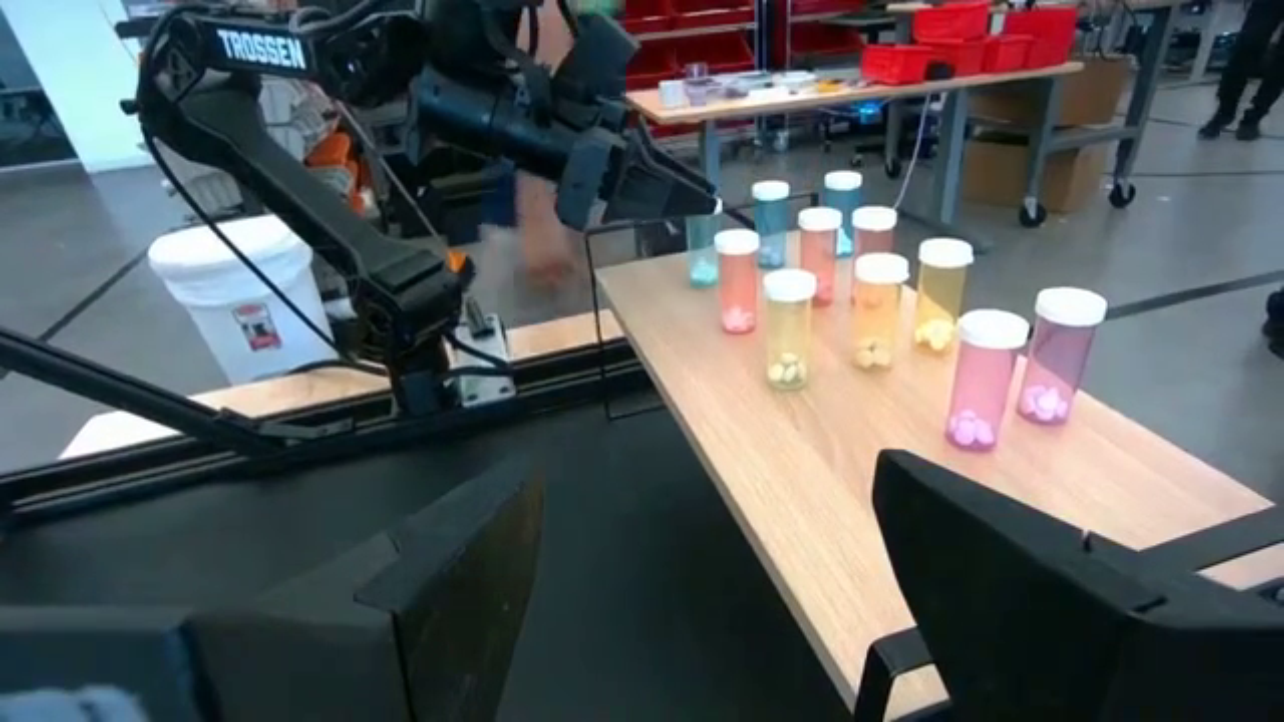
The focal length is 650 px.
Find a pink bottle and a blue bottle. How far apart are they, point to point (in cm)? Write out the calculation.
Pink bottle: pixel (992, 329), depth ≈ 27.4 cm
Blue bottle: pixel (769, 191), depth ≈ 46.8 cm
Gap in the image plane ≈ 12.5 cm
Depth gap = 46.8 - 27.4 = 19.4 cm
Distance = sqrt(gap in the image plane^2 + depth gap^2) = sqrt(12.5^2 + 19.4^2) = 23.1 cm
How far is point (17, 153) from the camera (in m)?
4.651
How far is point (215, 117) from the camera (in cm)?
52.2
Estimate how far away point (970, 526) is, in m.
0.079
